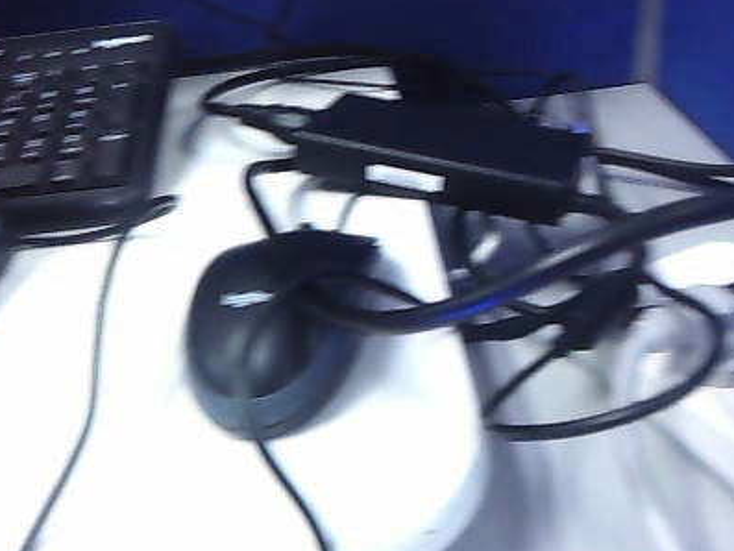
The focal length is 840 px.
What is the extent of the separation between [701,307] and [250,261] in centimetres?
15.4

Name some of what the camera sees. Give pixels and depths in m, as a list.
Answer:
- power brick (444, 152): 0.376 m

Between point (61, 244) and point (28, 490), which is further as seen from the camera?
point (61, 244)

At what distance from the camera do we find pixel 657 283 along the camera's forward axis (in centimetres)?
30.7

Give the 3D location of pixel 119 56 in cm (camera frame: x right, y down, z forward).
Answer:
(-13.6, -12.0, 46.5)

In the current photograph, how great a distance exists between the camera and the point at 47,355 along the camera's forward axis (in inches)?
12.26

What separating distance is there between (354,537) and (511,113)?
38.9 centimetres

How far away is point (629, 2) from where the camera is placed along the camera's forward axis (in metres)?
0.608

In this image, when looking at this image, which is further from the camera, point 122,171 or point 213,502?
point 122,171

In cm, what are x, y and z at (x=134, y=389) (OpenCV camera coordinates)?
(-7.9, 3.9, 28.7)

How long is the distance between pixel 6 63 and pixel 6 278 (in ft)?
0.532

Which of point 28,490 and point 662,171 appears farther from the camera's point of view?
point 662,171

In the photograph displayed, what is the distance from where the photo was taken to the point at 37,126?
429 mm

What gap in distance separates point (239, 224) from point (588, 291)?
16.3 centimetres

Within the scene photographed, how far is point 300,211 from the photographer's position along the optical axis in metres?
0.390

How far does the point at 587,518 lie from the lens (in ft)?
0.959

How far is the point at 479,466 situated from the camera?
238 mm

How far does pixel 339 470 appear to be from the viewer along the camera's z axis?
0.240 metres
